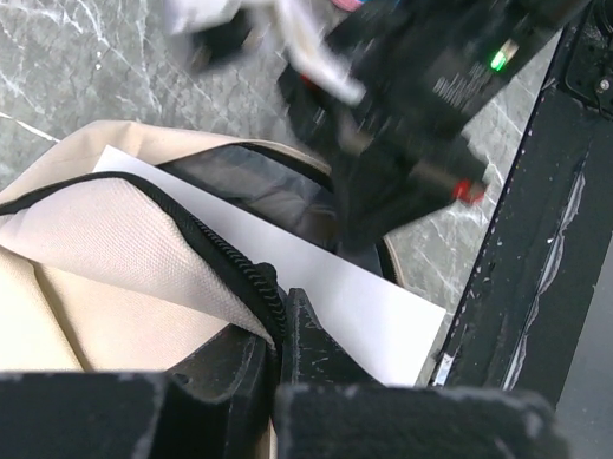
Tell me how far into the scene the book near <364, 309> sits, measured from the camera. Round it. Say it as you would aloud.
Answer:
twenty-seven centimetres
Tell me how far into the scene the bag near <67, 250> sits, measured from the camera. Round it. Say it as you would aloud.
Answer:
sixteen centimetres
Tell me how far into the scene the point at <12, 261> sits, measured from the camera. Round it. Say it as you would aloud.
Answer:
nineteen centimetres
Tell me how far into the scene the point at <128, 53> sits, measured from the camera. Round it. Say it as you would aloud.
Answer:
thirty-eight centimetres
